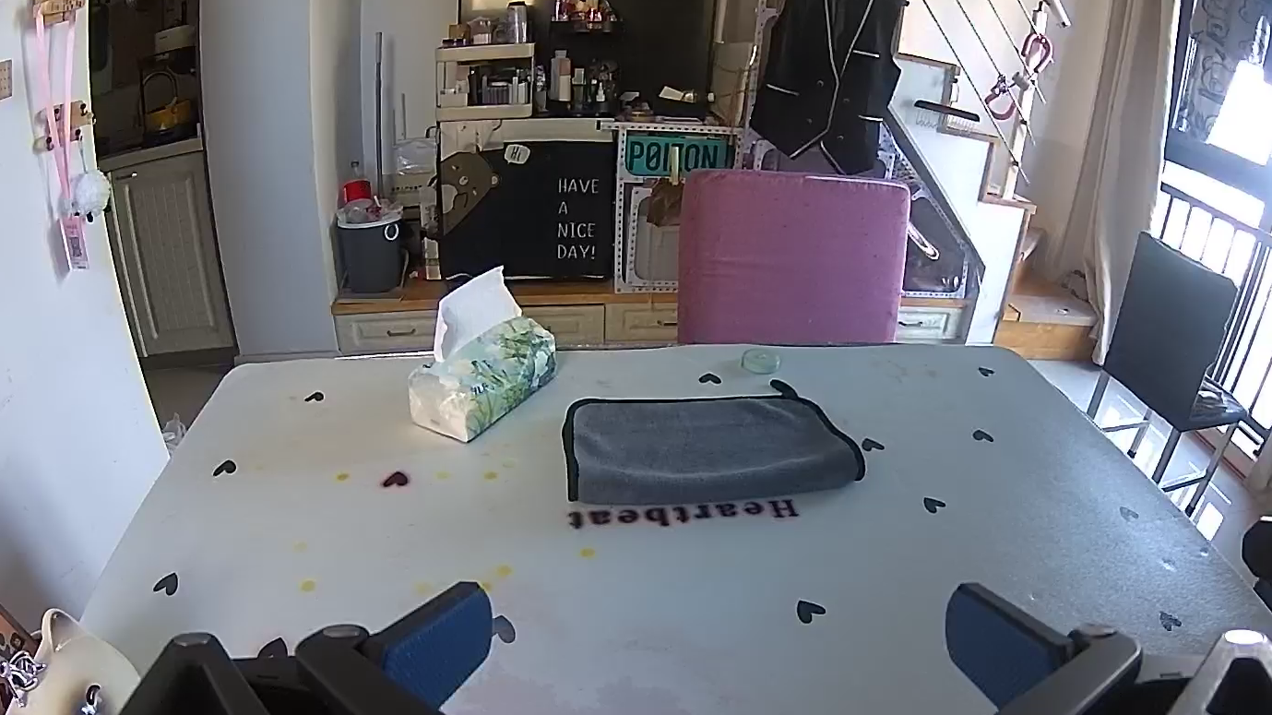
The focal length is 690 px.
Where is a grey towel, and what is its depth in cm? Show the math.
Position in the image: (708, 448)
Edges: (567, 459), (840, 432)
Size in pixels = sqrt((840 - 567)^2 + (459 - 432)^2) = 274 px
True size: about 29.0 cm
Depth = focal length * true size / size in pixels = 690 * 29.0 / 274 = 73.0 cm
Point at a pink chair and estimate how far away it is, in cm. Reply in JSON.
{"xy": [793, 255], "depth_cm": 207.9}
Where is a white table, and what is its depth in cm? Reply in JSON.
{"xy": [685, 615], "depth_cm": 53.5}
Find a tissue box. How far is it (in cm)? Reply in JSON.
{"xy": [480, 378], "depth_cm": 69.3}
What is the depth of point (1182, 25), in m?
2.115
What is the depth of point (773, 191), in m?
1.981
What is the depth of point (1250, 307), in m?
2.167
